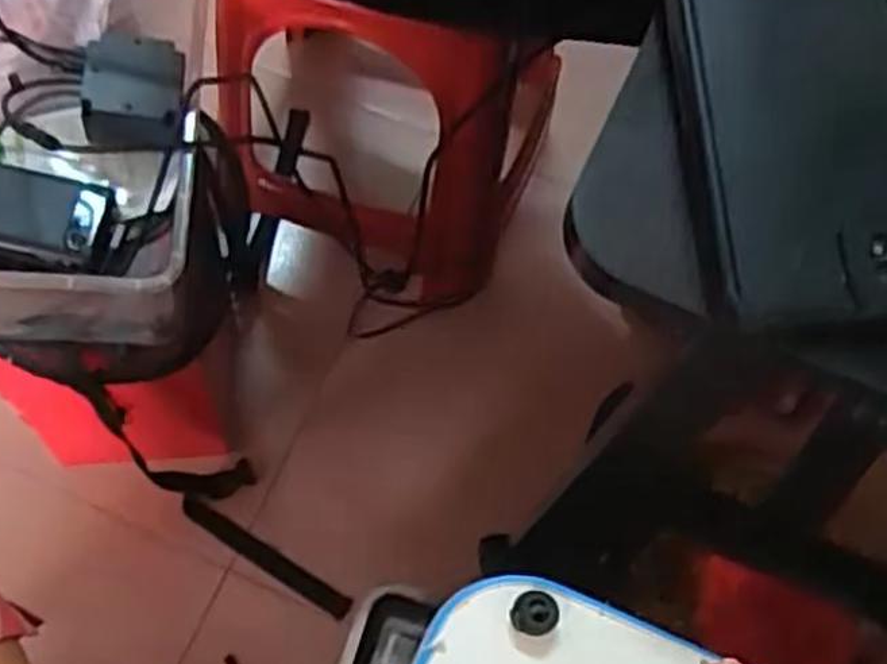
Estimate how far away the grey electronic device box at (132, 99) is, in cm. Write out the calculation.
Opposite edges: (122, 32), (122, 152)
True size ≈ 9.7 cm
Apparent size = 152 - 32 = 120 px
Focal length ≈ 970 px
Depth = focal length * true size / apparent size = 970 * 9.7 / 120 = 78.4 cm
